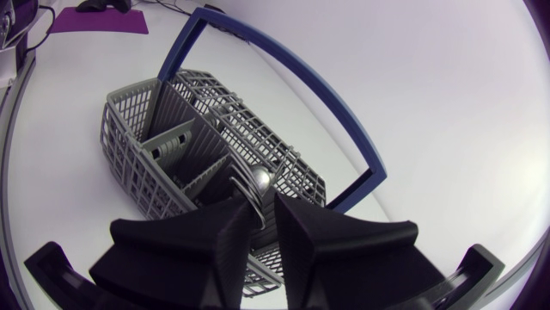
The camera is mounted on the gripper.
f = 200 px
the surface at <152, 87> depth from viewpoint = 17.6 centimetres
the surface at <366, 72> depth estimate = 61.6 centimetres
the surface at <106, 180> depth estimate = 18.0 centimetres
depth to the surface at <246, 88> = 56.4 centimetres
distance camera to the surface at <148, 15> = 52.0 centimetres
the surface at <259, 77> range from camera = 69.5 centimetres
